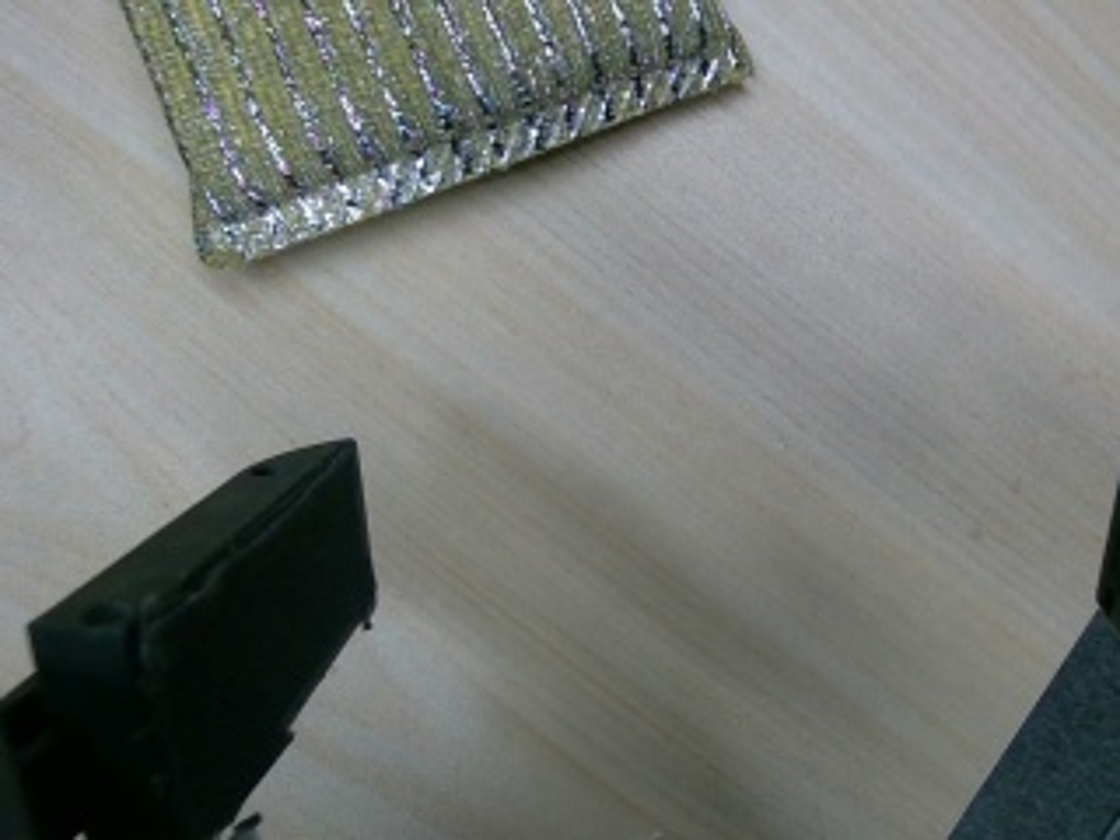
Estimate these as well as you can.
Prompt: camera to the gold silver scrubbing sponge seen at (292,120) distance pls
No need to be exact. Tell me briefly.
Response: About 127 millimeters from the camera.

